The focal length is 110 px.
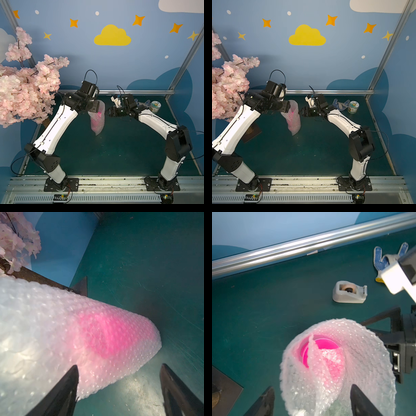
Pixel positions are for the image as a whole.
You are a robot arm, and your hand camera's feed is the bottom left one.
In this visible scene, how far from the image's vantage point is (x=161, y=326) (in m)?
0.252

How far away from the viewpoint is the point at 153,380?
23.9 cm

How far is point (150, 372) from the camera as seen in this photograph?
248mm

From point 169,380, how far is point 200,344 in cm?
18.0

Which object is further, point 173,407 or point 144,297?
point 144,297

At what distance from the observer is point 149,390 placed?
242mm

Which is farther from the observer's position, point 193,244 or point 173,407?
point 193,244

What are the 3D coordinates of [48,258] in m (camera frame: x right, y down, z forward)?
(-0.241, -0.238, 0.550)

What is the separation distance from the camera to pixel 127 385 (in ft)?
0.913

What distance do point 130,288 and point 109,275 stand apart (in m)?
0.113

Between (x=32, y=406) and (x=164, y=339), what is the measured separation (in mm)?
240

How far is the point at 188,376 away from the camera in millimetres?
199

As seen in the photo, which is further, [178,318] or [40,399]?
[178,318]

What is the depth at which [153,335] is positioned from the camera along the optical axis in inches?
8.31

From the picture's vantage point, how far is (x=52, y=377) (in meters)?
0.106

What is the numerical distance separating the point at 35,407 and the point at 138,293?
302mm

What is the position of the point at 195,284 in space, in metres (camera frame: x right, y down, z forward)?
(0.201, -0.058, 0.219)
